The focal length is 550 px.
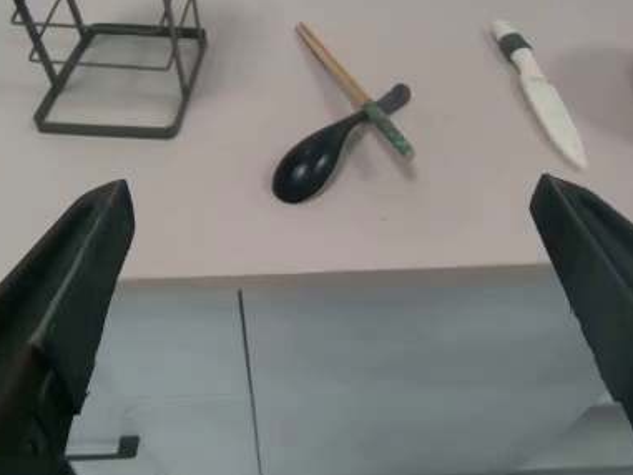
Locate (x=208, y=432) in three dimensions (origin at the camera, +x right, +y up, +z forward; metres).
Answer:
(-0.126, -0.225, 0.626)

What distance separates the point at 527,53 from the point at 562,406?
0.405 m

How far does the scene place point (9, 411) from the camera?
7.1cm

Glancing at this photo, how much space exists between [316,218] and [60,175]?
187 mm

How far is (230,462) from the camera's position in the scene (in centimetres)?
72.5

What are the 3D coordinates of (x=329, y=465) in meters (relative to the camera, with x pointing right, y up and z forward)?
(0.017, -0.324, 0.777)

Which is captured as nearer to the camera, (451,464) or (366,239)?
(366,239)

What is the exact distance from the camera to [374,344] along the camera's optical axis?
46.0cm

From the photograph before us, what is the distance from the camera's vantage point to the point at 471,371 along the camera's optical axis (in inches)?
21.12

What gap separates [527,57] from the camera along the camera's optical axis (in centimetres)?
50.3

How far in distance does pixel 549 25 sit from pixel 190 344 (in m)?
0.485

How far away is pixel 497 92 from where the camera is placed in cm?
48.1

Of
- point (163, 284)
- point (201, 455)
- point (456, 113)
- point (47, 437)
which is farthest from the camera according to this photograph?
point (201, 455)

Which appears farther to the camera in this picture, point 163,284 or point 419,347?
point 419,347

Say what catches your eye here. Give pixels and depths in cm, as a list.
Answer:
- rack [107, 15]: 52.1 cm

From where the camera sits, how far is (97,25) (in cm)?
49.9

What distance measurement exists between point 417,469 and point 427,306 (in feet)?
1.746

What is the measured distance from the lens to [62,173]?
1.253 ft
